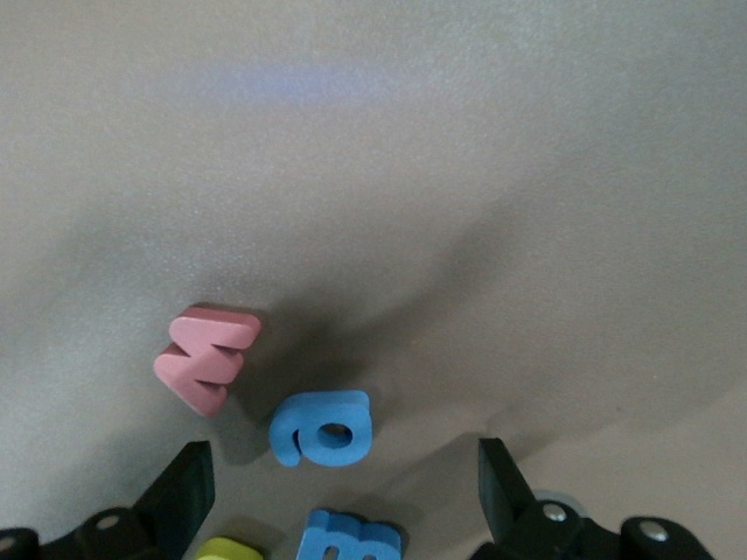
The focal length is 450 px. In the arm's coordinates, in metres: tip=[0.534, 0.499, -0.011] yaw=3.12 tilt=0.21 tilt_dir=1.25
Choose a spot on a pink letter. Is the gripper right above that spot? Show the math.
Pink letter: pixel (203, 361)
Going straight down, the gripper lands at: (346, 446)
Gap right in the image ~ -0.040 m
Gap up in the image ~ 0.043 m
Image right, in the arm's axes = (cos(yaw), sin(yaw)) = (cos(3.12), sin(3.12)) = (-1.000, 0.022)
Image up, in the arm's axes = (-sin(yaw), cos(yaw)) = (-0.022, -1.000)
Move = gap right * image right + gap up * image up = -0.040 * (-1.000, 0.022) + 0.043 * (-0.022, -1.000) = (0.039, -0.044) m
Target = tip + move = (0.534, 0.499) + (0.039, -0.044) = (0.573, 0.455) m
Length of the move = sqrt(0.039**2 + (-0.044)**2) = 0.059 m
Lined up (within 0.02 m)? 0.059 >= 0.02, so no
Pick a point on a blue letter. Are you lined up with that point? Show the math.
Blue letter: pixel (307, 419)
Going straight down, the gripper lands at: (346, 446)
Gap right in the image ~ -0.009 m
Gap up in the image ~ 0.023 m
Image right, in the arm's axes = (cos(yaw), sin(yaw)) = (cos(3.12), sin(3.12)) = (-1.000, 0.022)
Image up, in the arm's axes = (-sin(yaw), cos(yaw)) = (-0.022, -1.000)
Move = gap right * image right + gap up * image up = -0.009 * (-1.000, 0.022) + 0.023 * (-0.022, -1.000) = (0.008, -0.023) m
Target = tip + move = (0.534, 0.499) + (0.008, -0.023) = (0.542, 0.476) m
Length of the move = sqrt(0.008**2 + (-0.023)**2) = 0.024 m
Lined up (within 0.02 m)? 0.024 >= 0.02, so no
